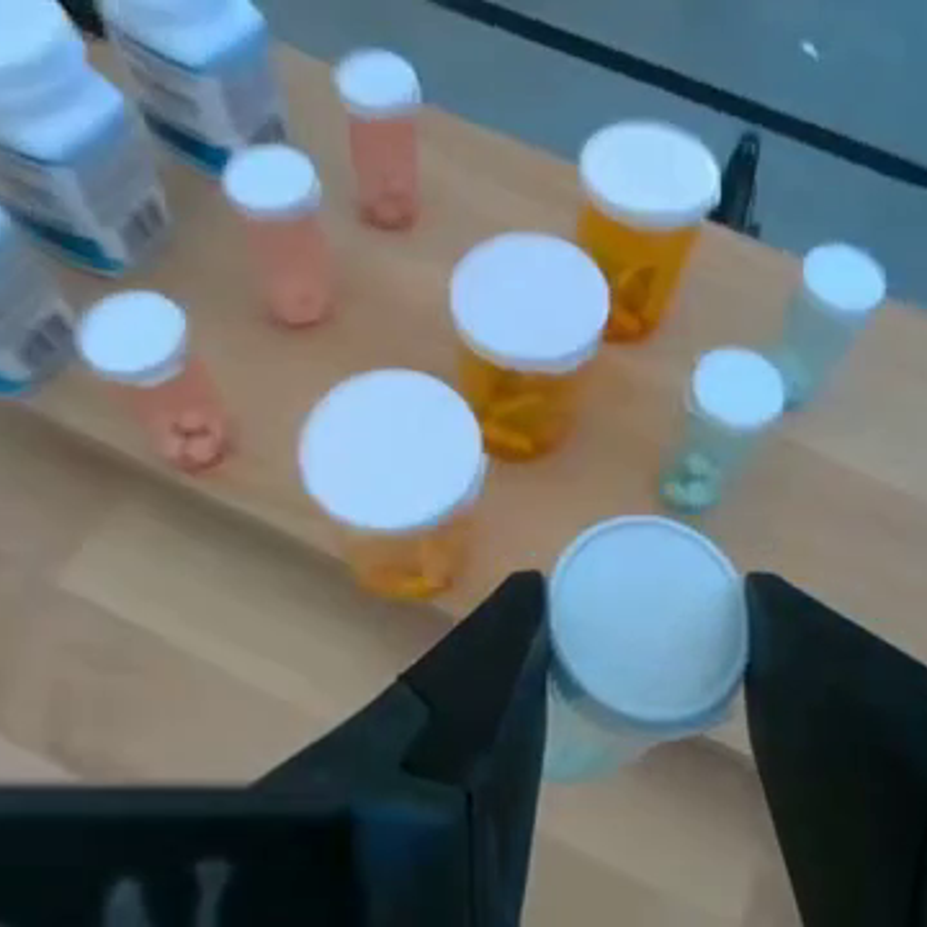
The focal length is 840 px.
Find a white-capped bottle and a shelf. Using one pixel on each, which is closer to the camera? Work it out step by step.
White-capped bottle: pixel (647, 619), depth ~ 9.9 cm
Shelf: pixel (307, 382), depth ~ 29.3 cm
Compare the depths: 9.9 < 29.3
Answer: white-capped bottle
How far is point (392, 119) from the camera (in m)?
0.28
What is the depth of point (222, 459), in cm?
27.7
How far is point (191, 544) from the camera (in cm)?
30.8
